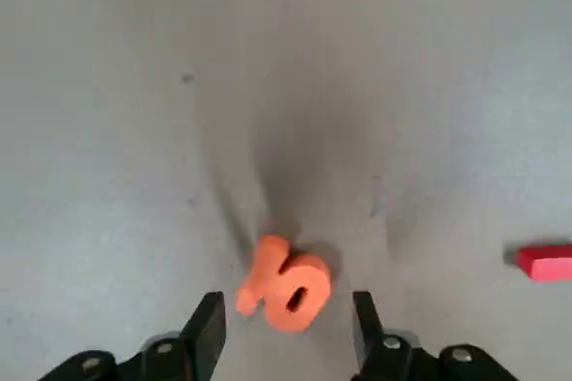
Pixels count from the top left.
* **three-part gripper move to the red block:** Right: 12.3 cm, then up: 1.1 cm, then forward: 1.8 cm
